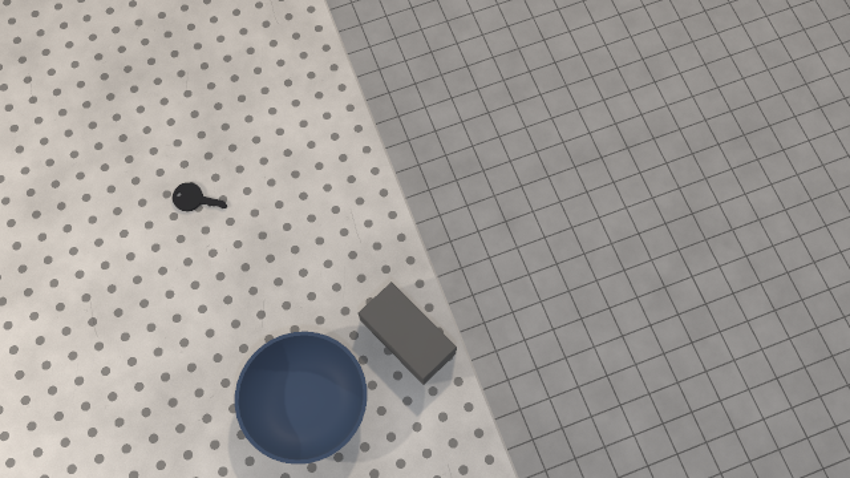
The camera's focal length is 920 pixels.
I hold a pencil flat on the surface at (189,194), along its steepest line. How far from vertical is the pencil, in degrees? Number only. 90
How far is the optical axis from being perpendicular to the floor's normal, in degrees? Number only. 71
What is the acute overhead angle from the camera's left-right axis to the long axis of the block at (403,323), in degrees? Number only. 46
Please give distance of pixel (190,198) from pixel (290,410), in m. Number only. 0.19
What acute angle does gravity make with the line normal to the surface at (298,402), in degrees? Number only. 0
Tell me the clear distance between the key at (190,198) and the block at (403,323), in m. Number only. 0.15
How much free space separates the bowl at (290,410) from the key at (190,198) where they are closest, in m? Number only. 0.13
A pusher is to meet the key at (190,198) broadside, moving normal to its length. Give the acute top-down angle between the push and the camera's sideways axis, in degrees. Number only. 86
